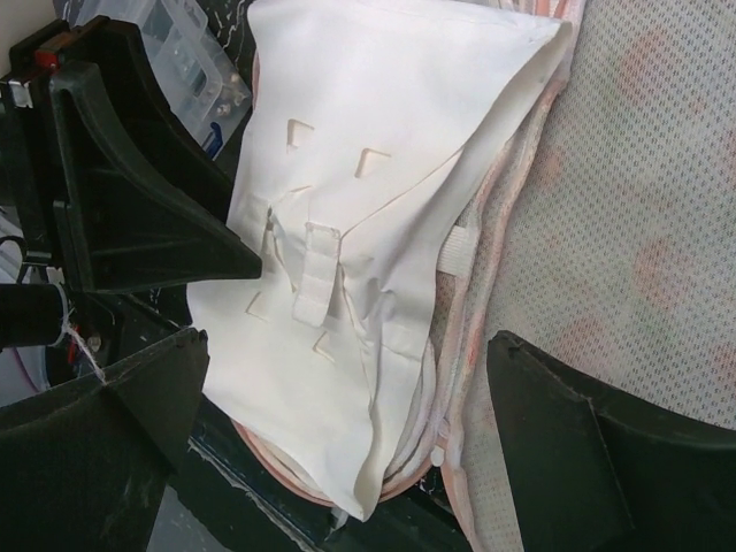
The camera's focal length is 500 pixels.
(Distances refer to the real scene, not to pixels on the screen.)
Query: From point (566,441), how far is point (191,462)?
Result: 358 millimeters or so.
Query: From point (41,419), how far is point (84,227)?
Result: 153 millimeters or so.
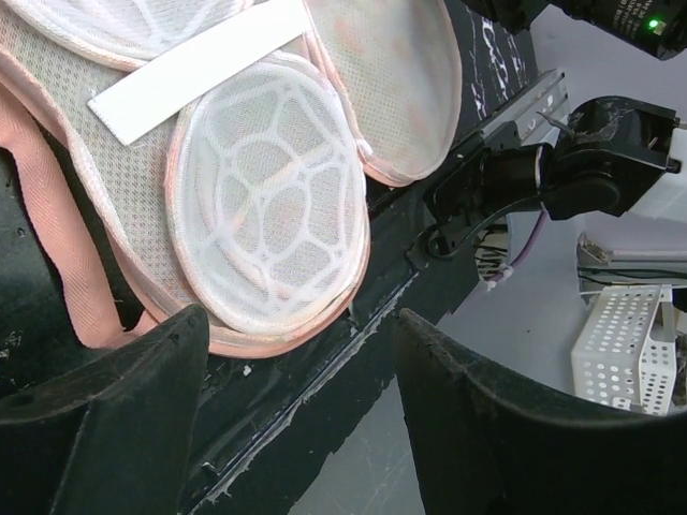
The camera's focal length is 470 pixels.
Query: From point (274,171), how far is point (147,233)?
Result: 76 millimeters or so.
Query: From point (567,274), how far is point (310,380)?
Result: 515 millimeters or so.
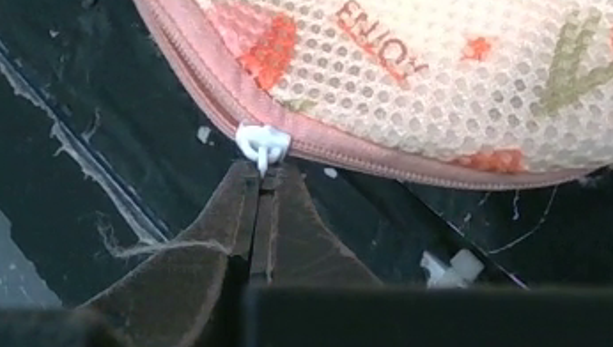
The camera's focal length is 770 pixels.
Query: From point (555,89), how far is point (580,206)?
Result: 70 millimeters or so.
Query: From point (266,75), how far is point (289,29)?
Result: 10 millimeters or so.
